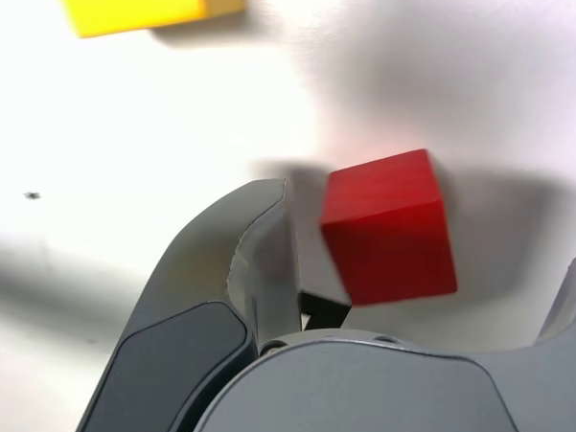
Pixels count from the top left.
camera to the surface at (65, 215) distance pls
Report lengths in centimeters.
about 19.8 cm
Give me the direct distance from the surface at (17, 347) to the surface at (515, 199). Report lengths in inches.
about 13.5 in
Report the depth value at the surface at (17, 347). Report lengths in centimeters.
about 28.2 cm
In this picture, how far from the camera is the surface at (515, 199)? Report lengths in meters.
about 0.151 m
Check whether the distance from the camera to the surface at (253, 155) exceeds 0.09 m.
yes
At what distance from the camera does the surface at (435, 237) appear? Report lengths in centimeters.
about 11.8 cm
